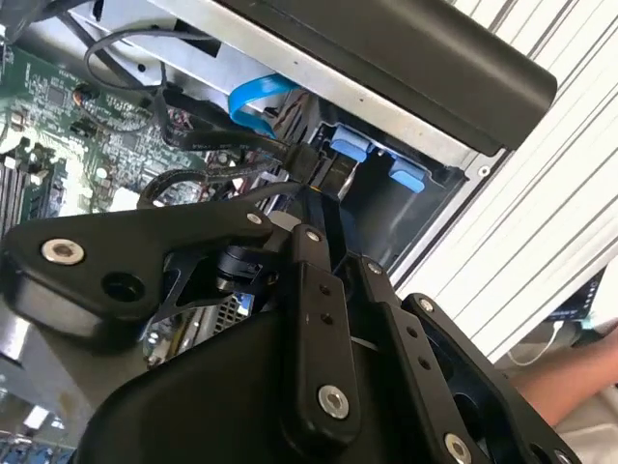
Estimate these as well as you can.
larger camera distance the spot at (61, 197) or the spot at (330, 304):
the spot at (61, 197)
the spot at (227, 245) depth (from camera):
9.8 centimeters
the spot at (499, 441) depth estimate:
8.1 centimeters
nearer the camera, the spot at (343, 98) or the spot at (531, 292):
the spot at (343, 98)
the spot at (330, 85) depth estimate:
14.4 centimeters
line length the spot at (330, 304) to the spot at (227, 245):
3.2 centimeters
